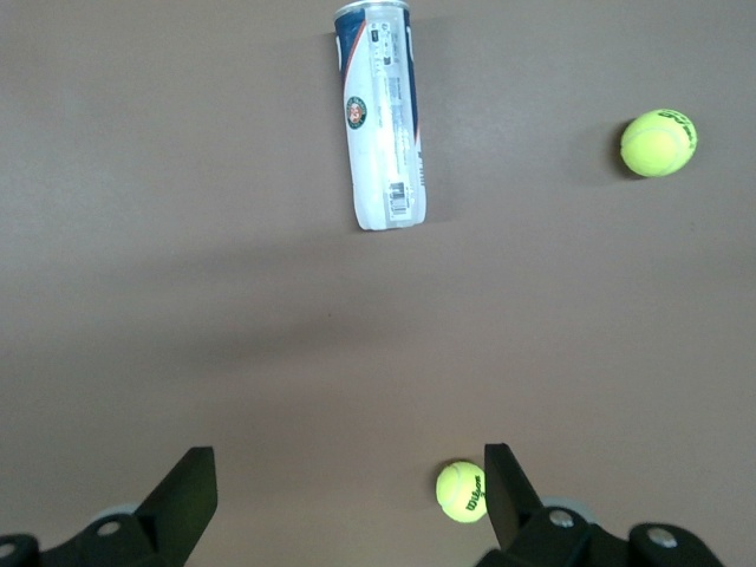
Question: How much must you move, and which ways, to put your fingers on the can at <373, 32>, in cm?
Answer: 0.7 to the right; 25.8 up; 28.0 forward

Question: on the wrist cam picture how far up or down is the ball at <659, 141> from where the fingers aim
(Unit: cm)
Answer: 16.8 up

Question: From the wrist camera, does the ball at <659, 141> show up left or right of the gripper?
Answer: right

Question: depth of the ball at <659, 141>
(Unit: cm) Number only.
Answer: 44.5

